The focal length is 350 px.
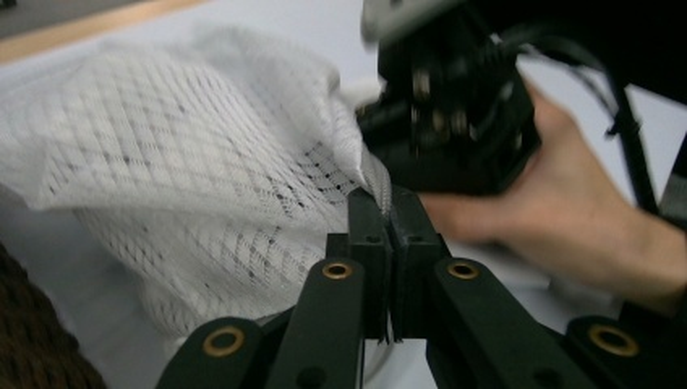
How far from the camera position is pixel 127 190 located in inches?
3.98

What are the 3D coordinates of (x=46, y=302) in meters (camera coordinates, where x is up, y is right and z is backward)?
(-0.055, -0.153, -0.180)

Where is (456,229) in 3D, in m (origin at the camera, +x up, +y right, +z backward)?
(-0.014, 0.046, -0.144)

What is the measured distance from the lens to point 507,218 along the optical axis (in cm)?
14.4

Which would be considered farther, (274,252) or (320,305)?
(274,252)

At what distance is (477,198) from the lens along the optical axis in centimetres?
14.8

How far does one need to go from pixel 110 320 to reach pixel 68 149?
0.12 meters

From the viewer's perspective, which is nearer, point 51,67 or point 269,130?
point 269,130

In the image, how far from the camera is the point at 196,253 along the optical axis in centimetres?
11.4

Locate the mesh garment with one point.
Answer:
[203, 195]

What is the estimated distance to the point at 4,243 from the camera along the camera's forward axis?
205 mm

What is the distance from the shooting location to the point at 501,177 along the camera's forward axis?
0.14 m

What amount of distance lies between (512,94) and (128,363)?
0.21m

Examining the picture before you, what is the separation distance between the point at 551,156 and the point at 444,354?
0.387 feet

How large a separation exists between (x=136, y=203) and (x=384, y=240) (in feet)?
0.25

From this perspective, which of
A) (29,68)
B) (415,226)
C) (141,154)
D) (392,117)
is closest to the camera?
(415,226)

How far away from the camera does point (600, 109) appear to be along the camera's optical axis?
33.2 centimetres

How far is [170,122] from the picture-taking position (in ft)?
0.36
